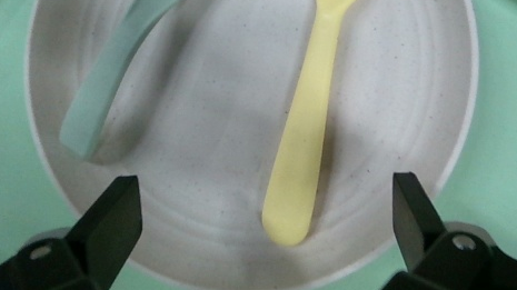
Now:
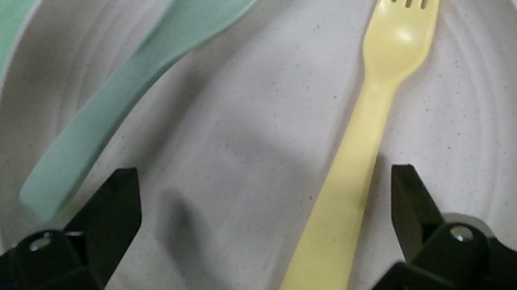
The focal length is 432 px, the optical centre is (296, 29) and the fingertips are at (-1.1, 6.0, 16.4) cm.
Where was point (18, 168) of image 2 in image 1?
[54, 120]
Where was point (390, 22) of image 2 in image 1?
out of view
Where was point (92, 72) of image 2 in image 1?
[98, 38]
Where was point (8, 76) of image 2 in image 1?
[31, 51]
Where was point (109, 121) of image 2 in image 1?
[113, 76]
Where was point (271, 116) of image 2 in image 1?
[246, 52]
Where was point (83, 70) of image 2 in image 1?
[90, 37]
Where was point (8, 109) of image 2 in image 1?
[37, 77]
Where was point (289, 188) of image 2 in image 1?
[267, 107]
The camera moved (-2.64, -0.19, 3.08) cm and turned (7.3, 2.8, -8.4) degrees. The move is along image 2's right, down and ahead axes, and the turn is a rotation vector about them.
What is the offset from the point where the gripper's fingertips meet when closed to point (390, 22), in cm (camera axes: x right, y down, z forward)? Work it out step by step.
In image 1: out of view, so can't triangulate
Estimated depth ≈ 17.0 cm
Right of the camera = (x − centre x) × depth ÷ focal length = (390 − 296) × 17.0 ÷ 432 = 3.7 cm
Down from the camera = (y − centre y) × depth ÷ focal length = (22 − 29) × 17.0 ÷ 432 = -0.3 cm
From the fingertips = (right, down, depth) − fingertips = (3.7, -0.3, 17.0) − (-1.1, 6.0, 16.4) = (4.8, -6.3, 0.6) cm
Would closing now pinch that exact spot? no
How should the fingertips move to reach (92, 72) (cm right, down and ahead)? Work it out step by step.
In image 1: (98, 38)
Lens distortion: small
Without the rotation = (98, 38) rotated by (-7.3, -2.8, 8.4) degrees = (67, 63)
Disparity in x = 67 − 92 = -25 px
Pixels from centre = 67 − 296 = -229 px
Depth = (focal length × move right − pixels from centre × move ahead) ÷ disparity = (432 × (-2.64) − (-229) × 3.08) ÷ (-25) = (-1140.48 − (-705.32)) ÷ (-25) = -435.16 ÷ (-25) = 17.4 cm
Right of the camera = (x − centre x) × depth ÷ focal length = (92 − 296) × 17.4 ÷ 432 = -8.2 cm
Down from the camera = (y − centre y) × depth ÷ focal length = (72 − 29) × 17.4 ÷ 432 = 1.7 cm
From the fingertips = (right, down, depth) − fingertips = (-8.2, 1.7, 17.4) − (-1.1, 6.0, 16.4) = (-7.1, -4.3, 1.0) cm
Would closing now pinch that exact spot? no
